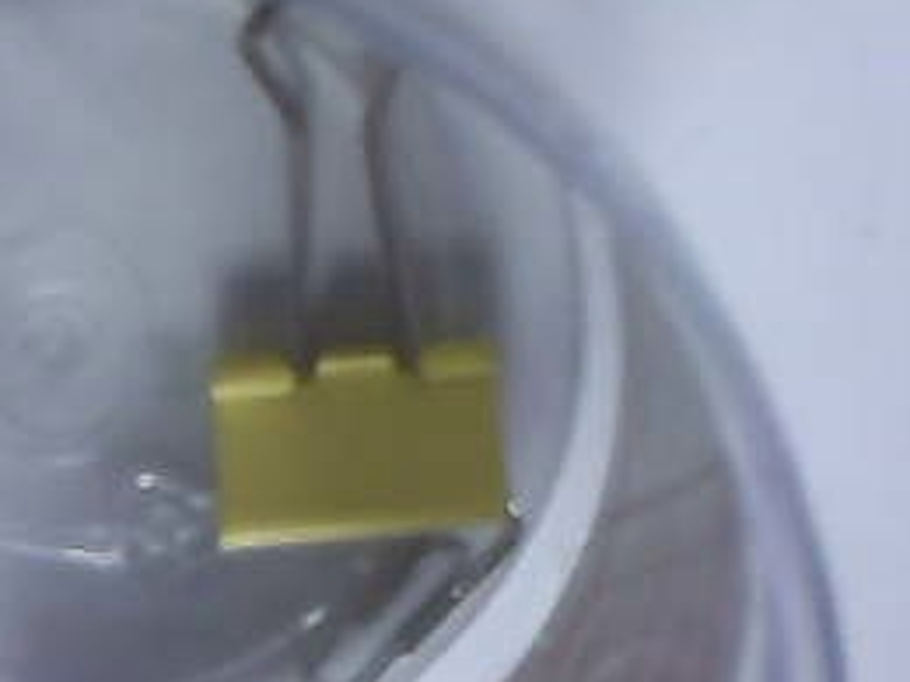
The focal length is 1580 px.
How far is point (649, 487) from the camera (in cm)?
14.9
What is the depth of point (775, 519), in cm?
15.2
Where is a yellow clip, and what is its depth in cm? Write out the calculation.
Pixel: (365, 449)
Endpoints: (218, 454), (498, 433)
Size in the image = √((498 − 218)² + (454 − 433)²) = 281 px
Real size ≈ 2.4 cm
Distance = focal length × real size ÷ size in the image = 1580 × 2.4 ÷ 281 = 13.5 cm
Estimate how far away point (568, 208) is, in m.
0.141
